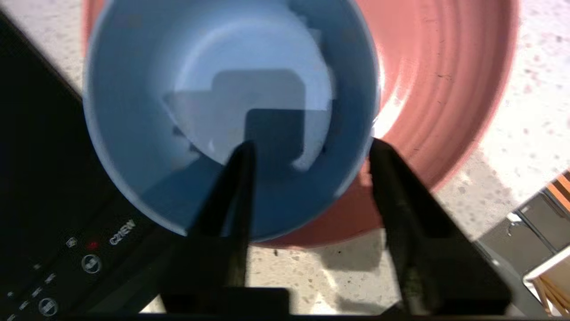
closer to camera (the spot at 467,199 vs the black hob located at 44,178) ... The spot at 467,199
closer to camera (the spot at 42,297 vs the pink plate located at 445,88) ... The pink plate located at 445,88
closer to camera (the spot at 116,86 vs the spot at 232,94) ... The spot at 116,86
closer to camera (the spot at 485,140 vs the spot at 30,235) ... The spot at 485,140
